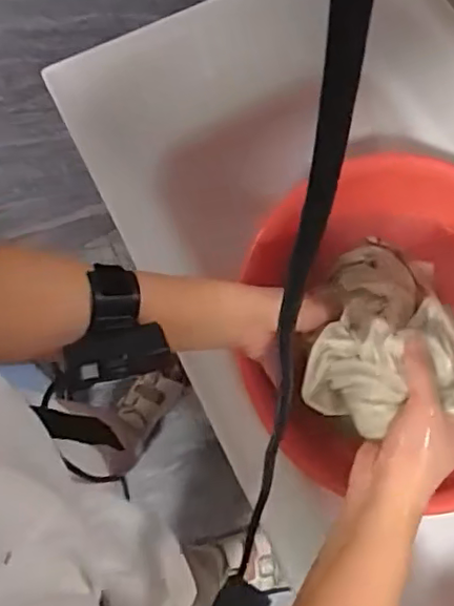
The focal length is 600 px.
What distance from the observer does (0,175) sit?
4.070ft

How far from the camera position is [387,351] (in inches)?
18.34

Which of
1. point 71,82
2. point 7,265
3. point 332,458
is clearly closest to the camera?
point 7,265

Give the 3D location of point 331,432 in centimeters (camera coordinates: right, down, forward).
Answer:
(10.3, 11.9, 59.9)

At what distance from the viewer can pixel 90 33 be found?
0.98 m

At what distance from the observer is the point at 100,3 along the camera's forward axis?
934mm

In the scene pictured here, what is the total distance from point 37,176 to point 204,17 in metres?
0.60

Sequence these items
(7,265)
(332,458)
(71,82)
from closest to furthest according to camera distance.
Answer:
(7,265) → (332,458) → (71,82)

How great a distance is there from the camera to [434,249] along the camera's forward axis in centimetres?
72.4

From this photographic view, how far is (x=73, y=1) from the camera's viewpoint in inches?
36.02

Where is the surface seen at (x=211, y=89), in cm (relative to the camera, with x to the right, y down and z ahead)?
(-2.3, -33.2, 89.5)

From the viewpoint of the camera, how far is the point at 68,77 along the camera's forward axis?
862mm

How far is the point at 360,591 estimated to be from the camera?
0.39 metres

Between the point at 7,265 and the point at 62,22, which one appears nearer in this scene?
the point at 7,265

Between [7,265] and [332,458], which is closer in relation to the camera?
[7,265]

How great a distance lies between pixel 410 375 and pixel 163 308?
19.9 centimetres

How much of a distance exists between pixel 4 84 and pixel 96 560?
800 mm

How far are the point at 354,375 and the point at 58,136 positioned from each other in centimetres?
87.3

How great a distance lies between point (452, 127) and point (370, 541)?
20.50 inches

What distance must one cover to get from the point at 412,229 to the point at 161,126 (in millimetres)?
445

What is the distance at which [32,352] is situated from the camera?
0.46m

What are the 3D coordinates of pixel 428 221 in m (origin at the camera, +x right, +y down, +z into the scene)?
(0.248, -0.103, 0.710)
